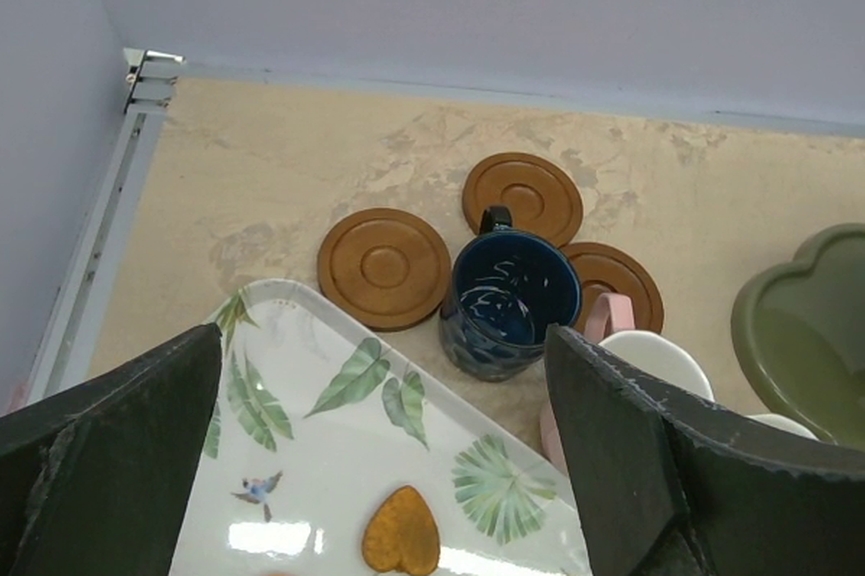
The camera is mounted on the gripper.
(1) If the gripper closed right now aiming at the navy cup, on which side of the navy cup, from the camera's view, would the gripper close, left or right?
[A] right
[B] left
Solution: [B] left
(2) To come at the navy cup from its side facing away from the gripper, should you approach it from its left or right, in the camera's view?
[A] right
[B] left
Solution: [A] right
